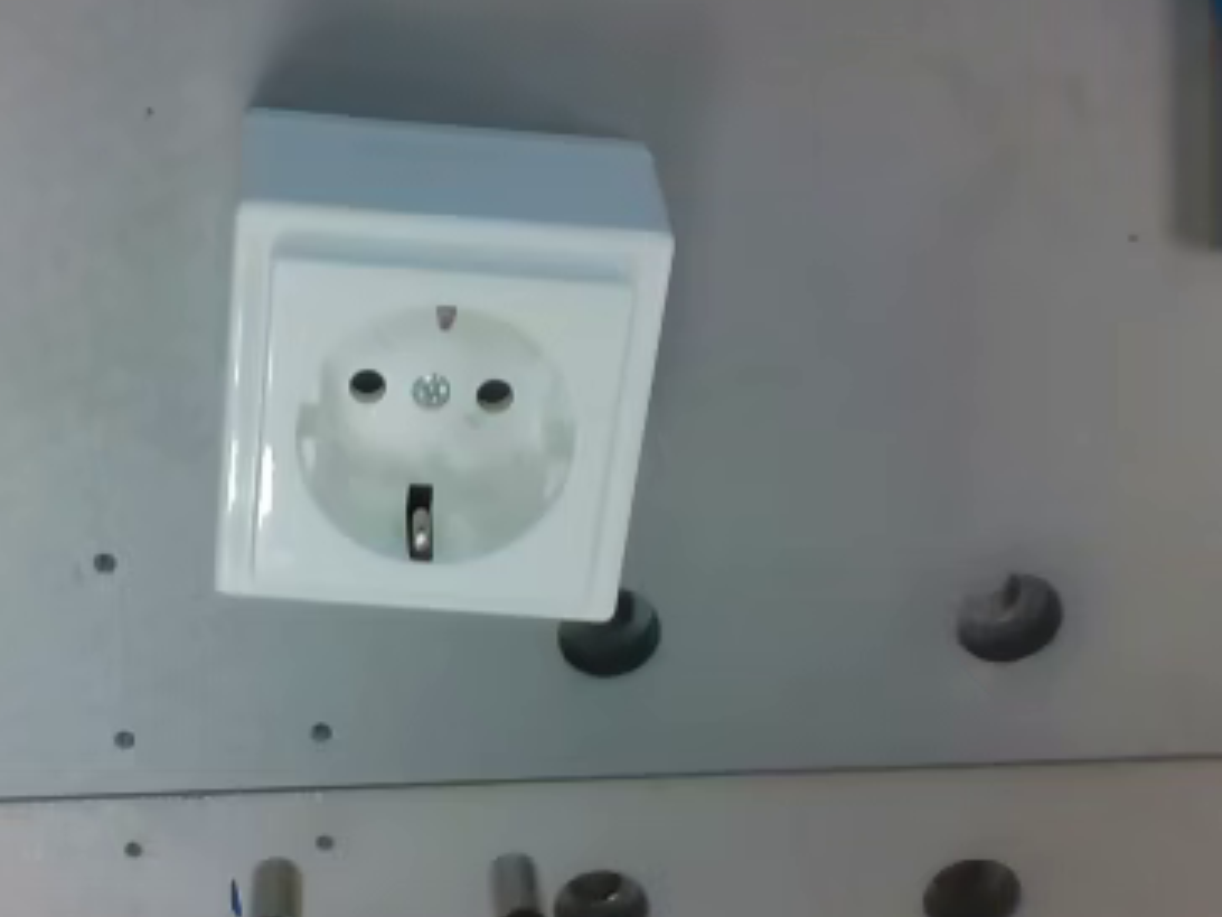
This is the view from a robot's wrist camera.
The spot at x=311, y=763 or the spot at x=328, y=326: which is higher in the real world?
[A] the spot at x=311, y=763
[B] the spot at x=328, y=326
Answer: B
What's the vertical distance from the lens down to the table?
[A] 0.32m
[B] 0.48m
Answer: A
